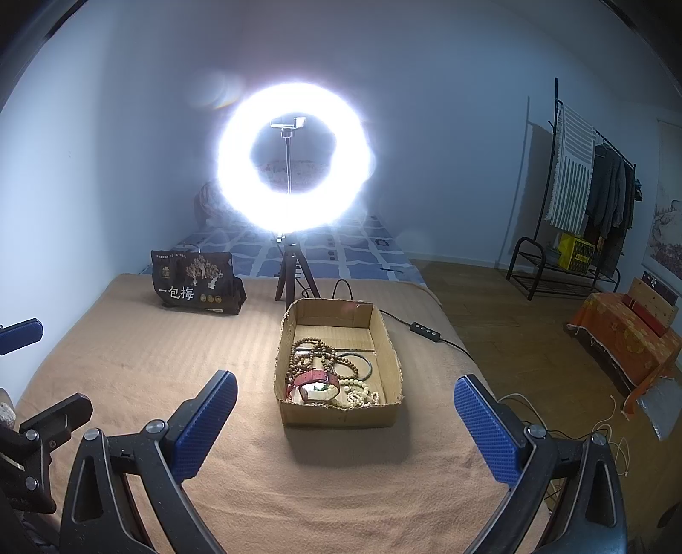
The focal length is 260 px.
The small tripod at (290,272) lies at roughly 0.52 m from the camera.
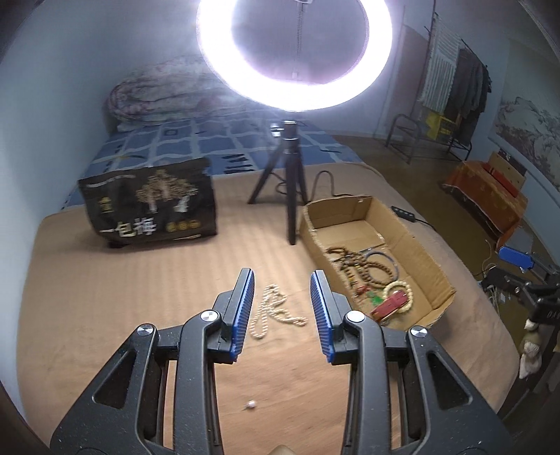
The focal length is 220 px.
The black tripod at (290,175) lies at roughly 0.34 m from the camera.
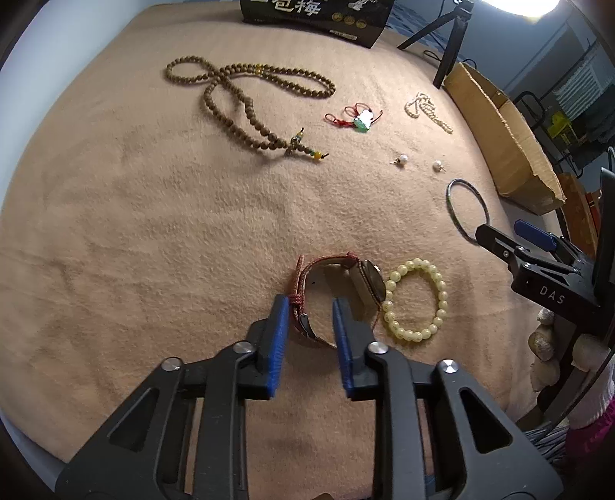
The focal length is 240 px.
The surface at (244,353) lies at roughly 0.07 m from the camera.
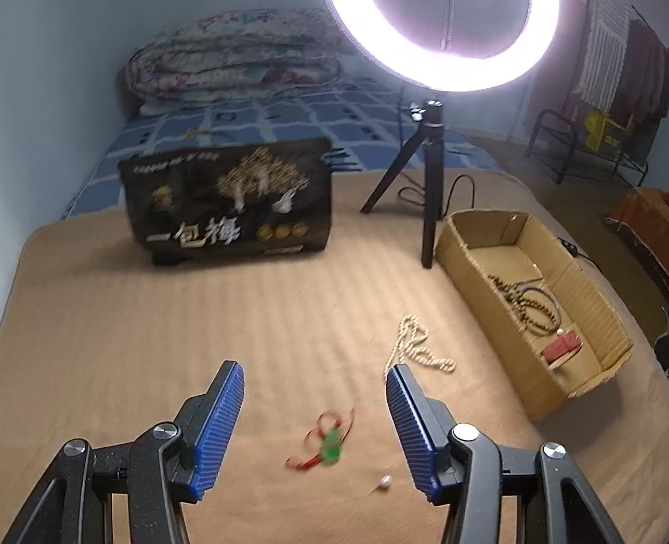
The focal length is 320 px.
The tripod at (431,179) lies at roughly 0.36 m from the camera.
